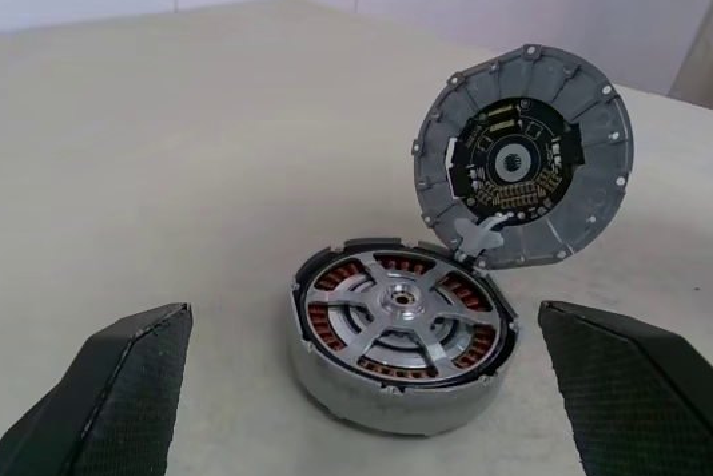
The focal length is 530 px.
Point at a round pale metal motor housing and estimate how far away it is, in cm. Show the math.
Position in the image: (406, 337)
Edges: (293, 337), (517, 337)
Size in pixels = 517 − 293 = 224 px
Physical size ≈ 8.2 cm
Depth = focal length × physical size ÷ size in pixels = 530 × 8.2 ÷ 224 = 19.4 cm
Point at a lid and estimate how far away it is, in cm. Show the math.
Position in the image: (522, 153)
Edges: (413, 166), (631, 145)
Size in pixels = √((631 − 413)² + (166 − 145)²) = 219 px
Physical size ≈ 7.7 cm
Depth = focal length × physical size ÷ size in pixels = 530 × 7.7 ÷ 219 = 18.6 cm
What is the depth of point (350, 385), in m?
0.173
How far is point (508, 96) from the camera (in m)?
0.186
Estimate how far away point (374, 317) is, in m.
0.193
